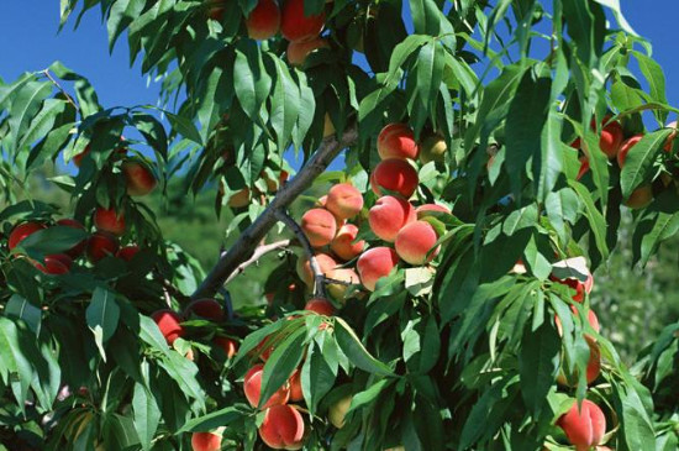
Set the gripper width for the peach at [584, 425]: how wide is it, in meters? approximately 0.068 m
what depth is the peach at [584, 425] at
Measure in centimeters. approximately 218.3 cm
